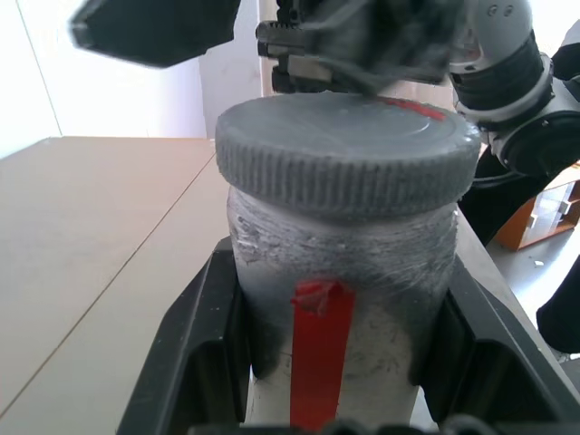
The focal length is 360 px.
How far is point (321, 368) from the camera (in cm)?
6.5
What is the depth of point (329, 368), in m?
0.065
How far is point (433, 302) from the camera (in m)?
0.064
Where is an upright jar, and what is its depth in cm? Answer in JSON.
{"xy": [341, 291], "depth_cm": 5.8}
